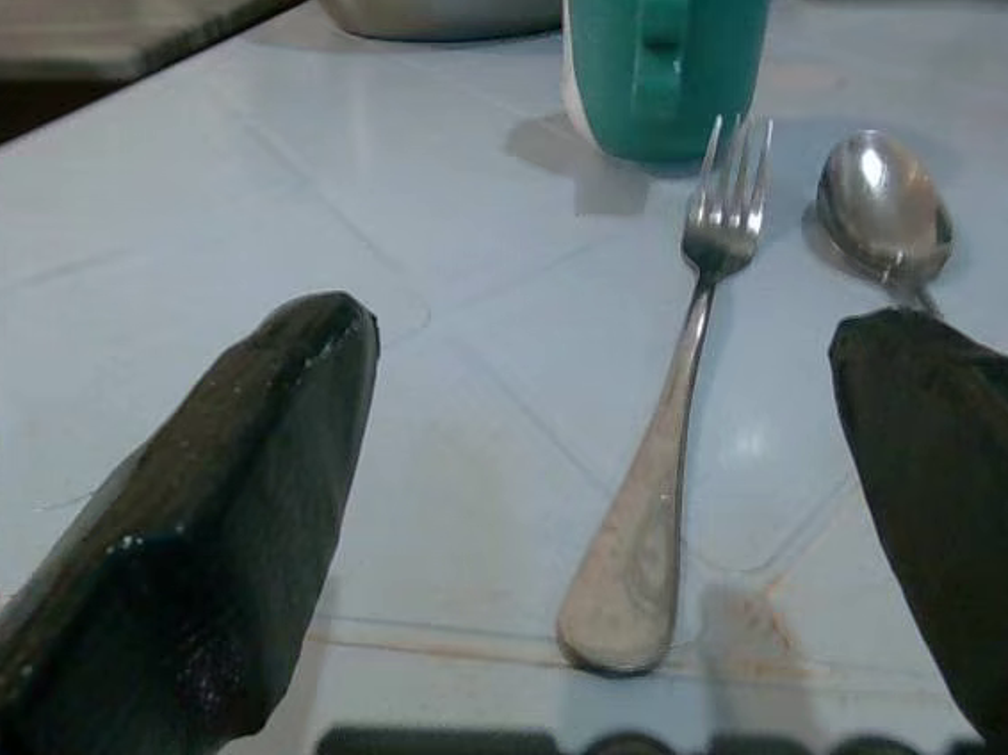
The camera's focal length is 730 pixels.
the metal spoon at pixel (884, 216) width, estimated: 5 centimetres
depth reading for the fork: 13 centimetres
